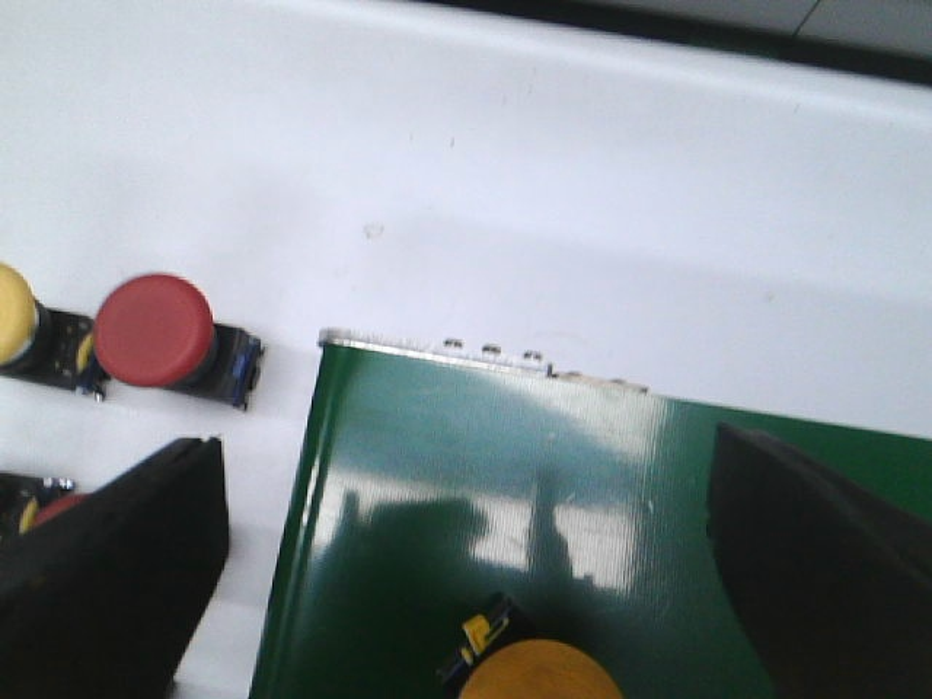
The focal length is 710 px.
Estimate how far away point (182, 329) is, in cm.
23.3
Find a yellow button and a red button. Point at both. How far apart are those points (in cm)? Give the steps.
Yellow button: pixel (18, 305), depth ≈ 23.4 cm
Red button: pixel (153, 326), depth ≈ 23.3 cm
Gap across the image ≈ 4.5 cm
Depth gap = 23.4 − 23.3 = 0.1 cm
Distance = √(gap across the image² + depth gap²) = √(4.5² + 0.1²) = 4.5 cm
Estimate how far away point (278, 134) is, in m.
0.337
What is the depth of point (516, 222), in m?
0.329
